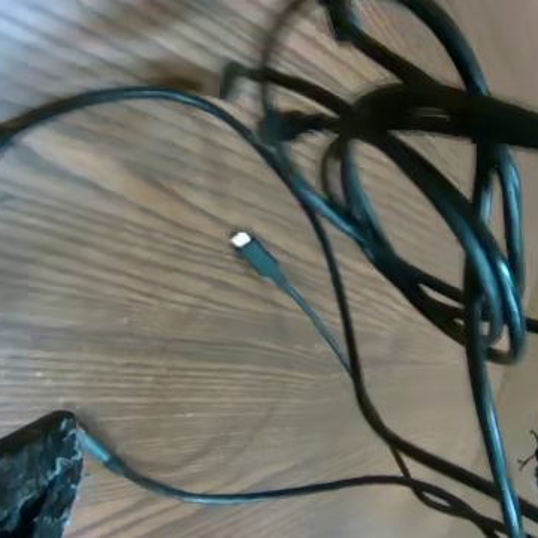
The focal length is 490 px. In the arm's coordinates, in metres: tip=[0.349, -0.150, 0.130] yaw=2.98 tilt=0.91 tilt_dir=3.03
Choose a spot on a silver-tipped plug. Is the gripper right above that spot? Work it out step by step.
Silver-tipped plug: at (244, 242)
Where the gripper would land: (4, 261)
Error right in the picture ≈ 0.117 m
Error up in the picture ≈ -0.026 m (as if seen from straight overhead; perspective puts the point's pixel above the landing spot)
Picture right, in the arm's axes = (cos(yaw), sin(yaw)) = (cos(2.98), sin(2.98)) = (-0.987, 0.161)
Picture up, in the arm's axes = (-sin(yaw), cos(yaw)) = (-0.161, -0.987)
Move = error right × picture right + error up × picture up = 0.117 × (-0.987, 0.161) + (-0.026) × (-0.161, -0.987) = (-0.111, 0.044) m
New position = tip + move = (0.349, -0.150) + (-0.111, 0.044) = (0.238, -0.106) m
Length of the move = √((-0.111)² + 0.044²) = 0.119 m
Lined up (within 0.02 m)? 0.119 ≥ 0.02, so no
